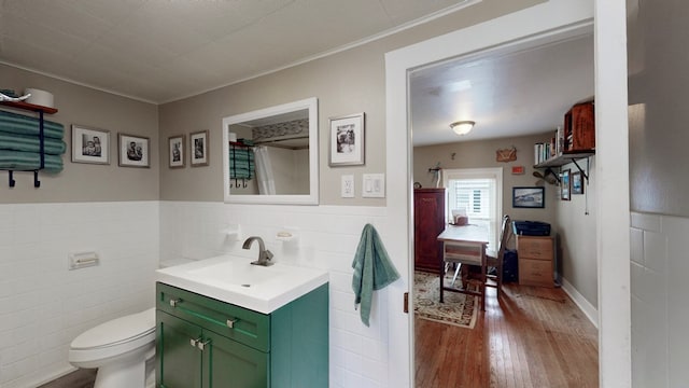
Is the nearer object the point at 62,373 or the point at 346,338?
the point at 346,338

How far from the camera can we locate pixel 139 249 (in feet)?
7.60

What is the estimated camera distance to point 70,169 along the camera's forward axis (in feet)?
6.39

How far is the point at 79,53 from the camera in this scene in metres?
1.56

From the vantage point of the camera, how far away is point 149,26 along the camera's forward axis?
1.31m

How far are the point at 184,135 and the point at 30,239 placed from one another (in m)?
1.25

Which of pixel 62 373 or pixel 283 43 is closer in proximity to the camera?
pixel 283 43

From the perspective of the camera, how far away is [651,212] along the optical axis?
0.70 metres

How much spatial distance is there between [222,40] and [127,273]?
215 centimetres

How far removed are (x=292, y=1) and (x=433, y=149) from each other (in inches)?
170

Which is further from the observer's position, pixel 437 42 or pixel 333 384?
pixel 333 384

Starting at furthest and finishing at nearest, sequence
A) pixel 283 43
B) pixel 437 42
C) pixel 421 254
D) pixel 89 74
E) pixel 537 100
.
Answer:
pixel 421 254
pixel 537 100
pixel 89 74
pixel 283 43
pixel 437 42

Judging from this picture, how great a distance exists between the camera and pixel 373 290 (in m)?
1.36

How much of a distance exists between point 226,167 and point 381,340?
5.37 ft

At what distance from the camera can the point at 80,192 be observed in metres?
2.00

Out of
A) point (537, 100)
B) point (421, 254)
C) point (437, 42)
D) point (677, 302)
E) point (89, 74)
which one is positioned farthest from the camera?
point (421, 254)

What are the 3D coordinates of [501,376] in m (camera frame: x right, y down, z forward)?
(1.20, 1.40, 1.94)

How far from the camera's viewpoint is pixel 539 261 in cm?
367

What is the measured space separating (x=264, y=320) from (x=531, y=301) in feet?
11.6

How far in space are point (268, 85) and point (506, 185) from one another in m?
4.26

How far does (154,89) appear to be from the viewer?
2129 mm

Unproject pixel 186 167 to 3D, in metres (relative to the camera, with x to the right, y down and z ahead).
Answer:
(-1.40, -0.23, 2.25)

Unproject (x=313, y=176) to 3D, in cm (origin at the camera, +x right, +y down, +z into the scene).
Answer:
(-20, -11, 161)
